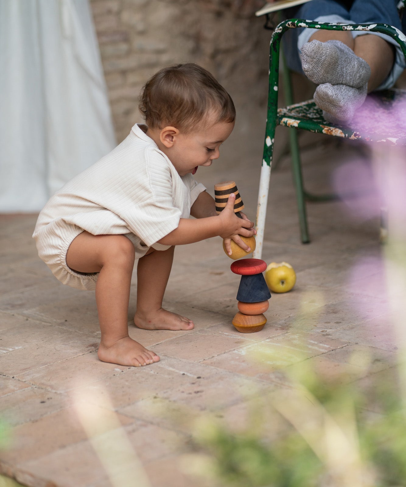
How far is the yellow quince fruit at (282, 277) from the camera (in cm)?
302.6
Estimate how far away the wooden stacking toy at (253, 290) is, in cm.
280.0
